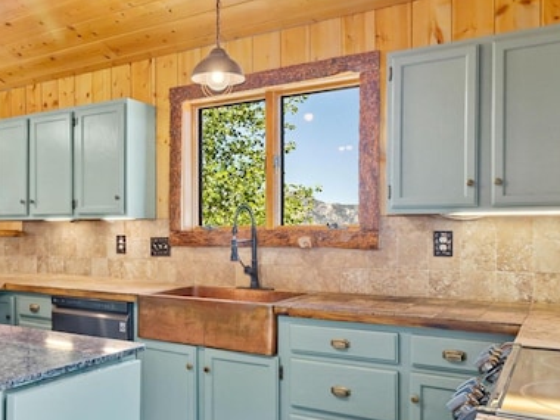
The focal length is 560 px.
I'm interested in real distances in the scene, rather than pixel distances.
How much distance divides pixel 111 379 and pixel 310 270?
1872 mm

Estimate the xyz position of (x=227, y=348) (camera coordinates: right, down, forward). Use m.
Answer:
(-0.26, 0.70, 2.75)

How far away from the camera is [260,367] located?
8.82ft

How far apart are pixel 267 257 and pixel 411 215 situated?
2.87ft

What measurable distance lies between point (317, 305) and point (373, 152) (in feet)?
3.15

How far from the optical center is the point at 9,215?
395 cm

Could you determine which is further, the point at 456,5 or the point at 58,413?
the point at 456,5

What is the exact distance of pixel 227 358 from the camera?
9.04 ft

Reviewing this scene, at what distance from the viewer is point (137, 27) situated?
3.44m

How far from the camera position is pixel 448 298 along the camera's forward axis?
2.91 meters

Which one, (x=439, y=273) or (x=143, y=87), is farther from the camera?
(x=143, y=87)

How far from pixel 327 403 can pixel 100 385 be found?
136 cm

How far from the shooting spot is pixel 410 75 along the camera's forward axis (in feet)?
8.99

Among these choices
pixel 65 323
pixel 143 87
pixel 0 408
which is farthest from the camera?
pixel 143 87

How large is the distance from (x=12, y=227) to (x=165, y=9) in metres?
2.31

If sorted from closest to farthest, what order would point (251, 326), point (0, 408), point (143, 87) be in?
point (0, 408)
point (251, 326)
point (143, 87)

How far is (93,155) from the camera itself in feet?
11.9

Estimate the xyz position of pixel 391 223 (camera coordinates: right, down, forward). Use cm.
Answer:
(58, 8, 308)

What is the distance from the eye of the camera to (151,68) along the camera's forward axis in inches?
151

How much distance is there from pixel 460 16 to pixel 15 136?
3.00 m

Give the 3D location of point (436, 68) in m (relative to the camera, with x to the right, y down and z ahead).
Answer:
(0.69, -0.63, 2.70)

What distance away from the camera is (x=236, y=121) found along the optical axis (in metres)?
3.68

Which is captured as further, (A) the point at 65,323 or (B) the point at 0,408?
(A) the point at 65,323
